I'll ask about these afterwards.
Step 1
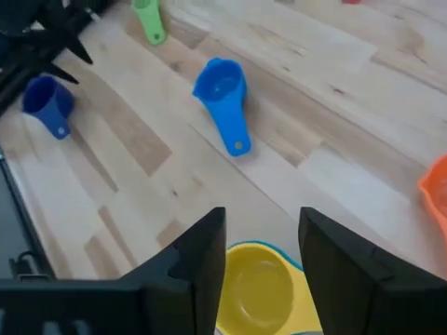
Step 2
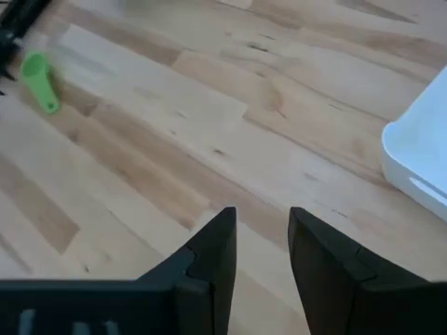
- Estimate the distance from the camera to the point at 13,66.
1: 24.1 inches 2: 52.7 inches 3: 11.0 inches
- 1
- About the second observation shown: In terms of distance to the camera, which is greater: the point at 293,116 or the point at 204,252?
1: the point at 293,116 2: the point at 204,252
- 1
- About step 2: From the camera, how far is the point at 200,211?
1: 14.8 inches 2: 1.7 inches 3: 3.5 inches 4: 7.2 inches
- 1
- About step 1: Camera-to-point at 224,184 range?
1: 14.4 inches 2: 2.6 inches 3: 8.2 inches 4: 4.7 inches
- 1
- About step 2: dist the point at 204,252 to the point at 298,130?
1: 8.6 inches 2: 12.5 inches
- 2
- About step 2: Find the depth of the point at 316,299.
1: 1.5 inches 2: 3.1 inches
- 2
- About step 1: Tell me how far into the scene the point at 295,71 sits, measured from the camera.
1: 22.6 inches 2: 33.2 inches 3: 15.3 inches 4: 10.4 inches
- 3
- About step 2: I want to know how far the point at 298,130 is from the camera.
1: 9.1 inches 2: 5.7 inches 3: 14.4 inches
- 3
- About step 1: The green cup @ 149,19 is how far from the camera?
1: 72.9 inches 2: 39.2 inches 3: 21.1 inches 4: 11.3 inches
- 3
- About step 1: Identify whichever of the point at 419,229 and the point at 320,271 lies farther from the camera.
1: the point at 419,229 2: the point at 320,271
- 1
